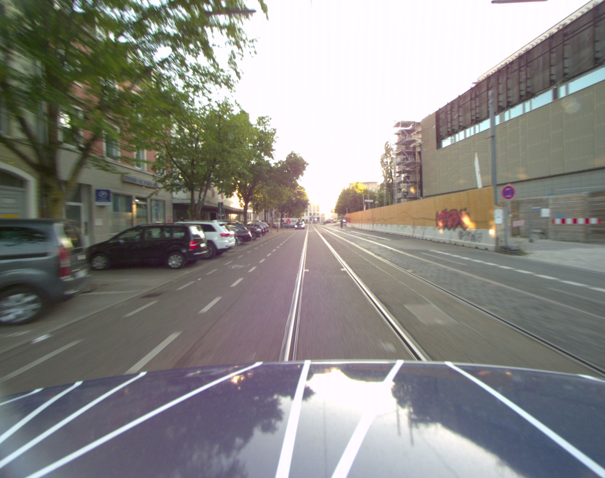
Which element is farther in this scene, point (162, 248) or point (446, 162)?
point (446, 162)

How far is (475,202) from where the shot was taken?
13489 millimetres

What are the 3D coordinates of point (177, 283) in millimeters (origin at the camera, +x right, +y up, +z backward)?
(-3817, -1349, -8591)

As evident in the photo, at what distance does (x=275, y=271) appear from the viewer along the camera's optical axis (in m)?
9.41

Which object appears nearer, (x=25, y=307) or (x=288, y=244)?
(x=25, y=307)

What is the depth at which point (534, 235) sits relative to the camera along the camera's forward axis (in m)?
16.1

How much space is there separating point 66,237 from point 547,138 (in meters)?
37.7

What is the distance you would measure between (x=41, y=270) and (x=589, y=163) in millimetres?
35890

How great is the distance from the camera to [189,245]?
10127 millimetres

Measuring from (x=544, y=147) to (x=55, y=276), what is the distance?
38.0 metres

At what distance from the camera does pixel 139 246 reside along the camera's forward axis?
9959 mm

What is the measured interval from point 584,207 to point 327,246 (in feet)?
43.5

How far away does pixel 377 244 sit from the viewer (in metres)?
16.9

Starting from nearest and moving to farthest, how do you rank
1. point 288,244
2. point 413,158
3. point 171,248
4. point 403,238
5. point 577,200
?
point 171,248 < point 577,200 < point 288,244 < point 403,238 < point 413,158

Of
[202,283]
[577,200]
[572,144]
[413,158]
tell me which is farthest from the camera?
[413,158]

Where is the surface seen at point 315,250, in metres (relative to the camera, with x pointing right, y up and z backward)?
(0.72, -0.61, -14.99)

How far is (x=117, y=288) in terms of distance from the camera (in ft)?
25.6

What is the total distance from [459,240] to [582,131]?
20.8 meters

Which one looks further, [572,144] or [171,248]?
[572,144]

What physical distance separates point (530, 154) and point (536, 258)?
25.5 metres

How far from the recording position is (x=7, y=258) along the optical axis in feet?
15.2

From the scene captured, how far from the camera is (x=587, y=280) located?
707 centimetres

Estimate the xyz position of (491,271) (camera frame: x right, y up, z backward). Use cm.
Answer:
(580, -98, -834)
